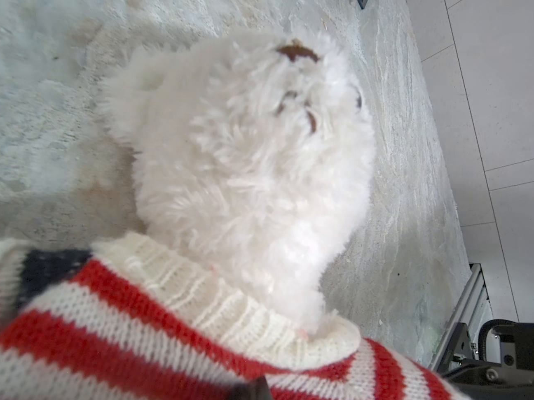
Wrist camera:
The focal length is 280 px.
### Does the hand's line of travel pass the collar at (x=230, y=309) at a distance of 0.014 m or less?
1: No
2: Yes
1

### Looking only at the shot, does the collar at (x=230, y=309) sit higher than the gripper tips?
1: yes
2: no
1

